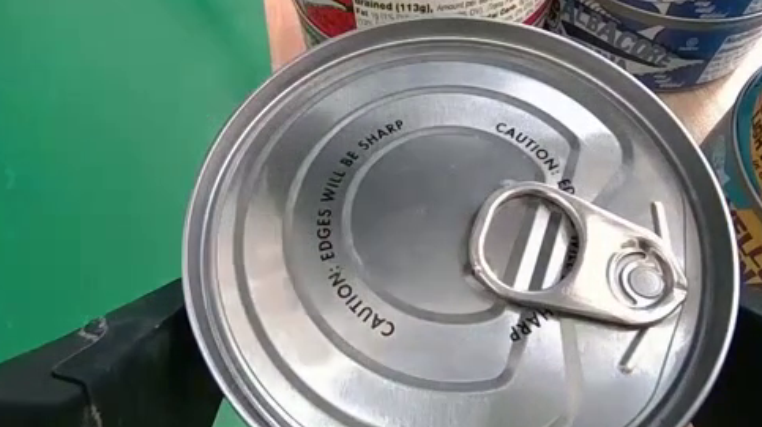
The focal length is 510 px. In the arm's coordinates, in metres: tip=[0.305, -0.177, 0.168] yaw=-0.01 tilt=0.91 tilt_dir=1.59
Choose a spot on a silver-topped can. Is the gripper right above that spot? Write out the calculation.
Silver-topped can: at (458, 243)
Where the gripper would land: (457, 283)
Gap right in the image ≈ -0.001 m
Gap up in the image ≈ -0.002 m
Image right, in the arm's axes = (cos(yaw), sin(yaw)) = (cos(-0.01), sin(-0.01)) = (1.000, -0.010)
Image up, in the arm's axes = (-sin(yaw), cos(yaw)) = (0.010, 1.000)
Move = gap right × image right + gap up × image up = -0.001 × (1.000, -0.010) + (-0.002) × (0.010, 1.000) = (-0.001, -0.002) m
New position = tip + move = (0.305, -0.177) + (-0.001, -0.002) = (0.304, -0.179) m
Distance to move = √((-0.001)² + (-0.002)²) = 0.002 m
Lined up (within 0.02 m)? 0.002 < 0.02, so yes
